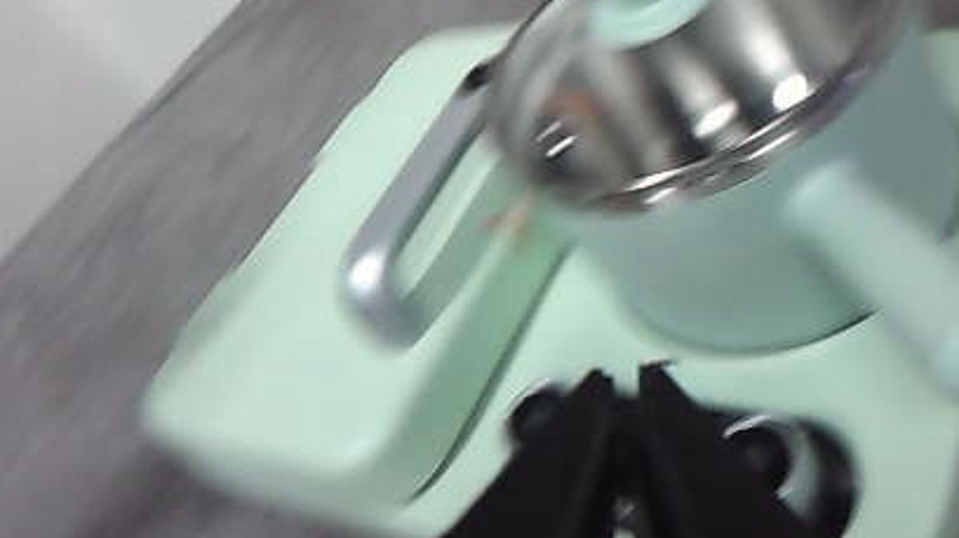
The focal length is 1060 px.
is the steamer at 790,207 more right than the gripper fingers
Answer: Yes.
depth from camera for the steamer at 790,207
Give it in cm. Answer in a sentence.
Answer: The distance from the camera to the steamer at 790,207 comes out to 32.1 cm.
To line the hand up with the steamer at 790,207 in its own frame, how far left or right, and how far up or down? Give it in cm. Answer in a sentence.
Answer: Move 5.1 cm to the right and 6.1 cm down.
